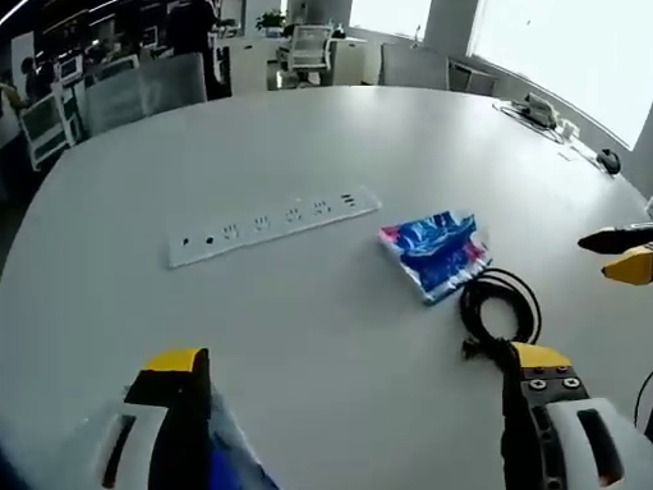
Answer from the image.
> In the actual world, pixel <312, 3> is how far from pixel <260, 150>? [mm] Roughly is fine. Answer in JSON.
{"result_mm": 5223}
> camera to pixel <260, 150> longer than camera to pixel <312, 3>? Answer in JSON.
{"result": false}
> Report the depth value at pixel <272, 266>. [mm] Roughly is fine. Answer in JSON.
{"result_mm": 295}
